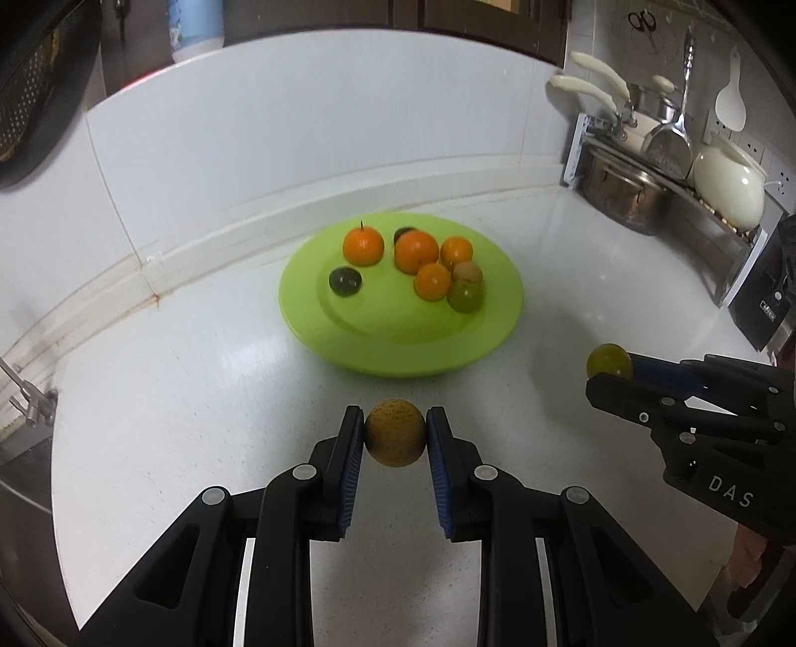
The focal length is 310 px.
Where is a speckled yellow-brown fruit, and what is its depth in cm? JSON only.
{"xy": [395, 431], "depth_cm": 10.6}
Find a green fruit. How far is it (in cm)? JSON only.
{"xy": [465, 295], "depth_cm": 24.0}
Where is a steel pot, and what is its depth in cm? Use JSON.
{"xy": [627, 190], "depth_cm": 35.7}
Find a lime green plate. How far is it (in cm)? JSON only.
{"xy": [347, 324], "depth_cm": 24.2}
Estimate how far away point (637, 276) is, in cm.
31.0
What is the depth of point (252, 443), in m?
0.182
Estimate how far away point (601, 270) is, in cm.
31.1
